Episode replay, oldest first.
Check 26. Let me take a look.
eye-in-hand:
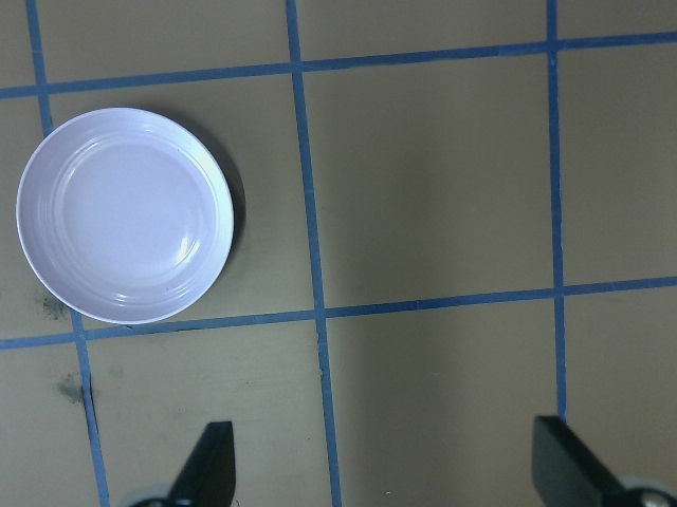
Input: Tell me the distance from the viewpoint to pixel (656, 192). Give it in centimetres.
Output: about 48.3 cm
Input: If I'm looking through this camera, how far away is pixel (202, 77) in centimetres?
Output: about 46.3 cm
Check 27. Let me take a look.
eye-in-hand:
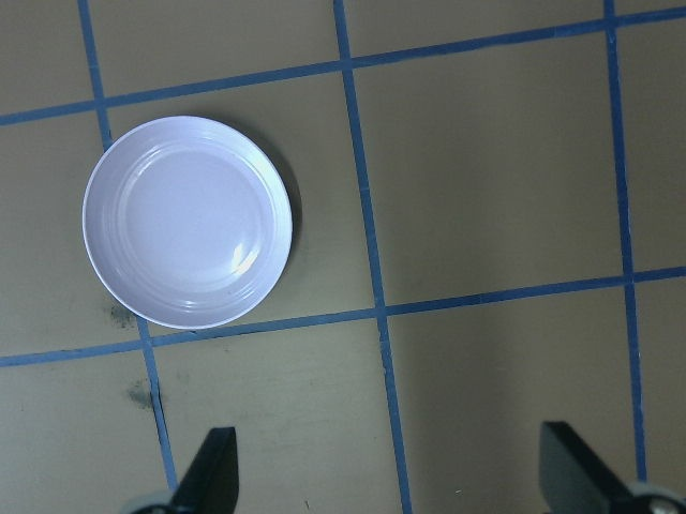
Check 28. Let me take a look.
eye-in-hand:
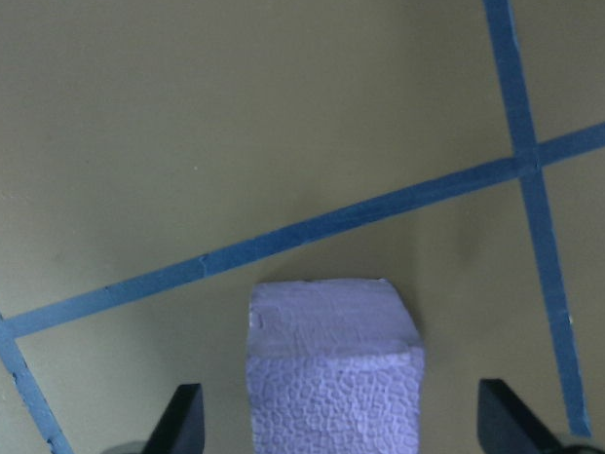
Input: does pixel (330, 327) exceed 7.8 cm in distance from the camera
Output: yes
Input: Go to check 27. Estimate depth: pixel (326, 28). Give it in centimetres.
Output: about 46.3 cm
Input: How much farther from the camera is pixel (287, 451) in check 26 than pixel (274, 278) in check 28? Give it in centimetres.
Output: 31.0 cm
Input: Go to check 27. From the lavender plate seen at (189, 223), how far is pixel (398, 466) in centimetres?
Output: about 32.6 cm
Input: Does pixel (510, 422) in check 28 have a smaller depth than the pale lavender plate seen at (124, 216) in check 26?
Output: yes
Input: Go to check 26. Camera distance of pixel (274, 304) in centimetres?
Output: about 49.0 cm
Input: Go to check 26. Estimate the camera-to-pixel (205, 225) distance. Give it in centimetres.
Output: about 47.4 cm
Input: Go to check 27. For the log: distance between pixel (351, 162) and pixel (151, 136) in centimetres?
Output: about 18.8 cm
